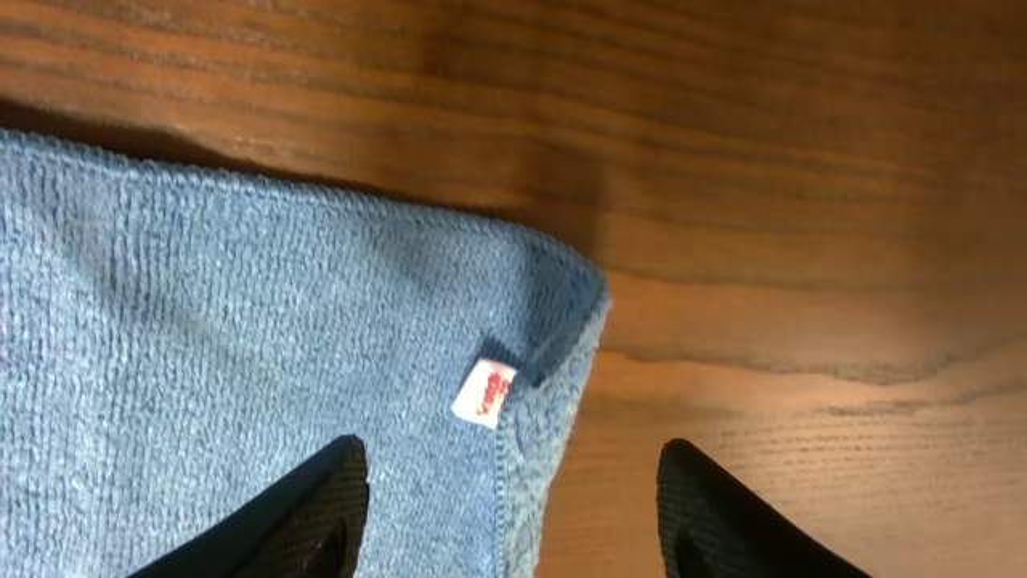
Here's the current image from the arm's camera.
required jaw opening for the white tag seen at [485, 390]: 1.3cm
nearer of the cloth seen at [243, 289] and the white tag seen at [485, 390]: The cloth
distance between the cloth seen at [243, 289] and the white tag seen at [485, 390]: 6.7cm
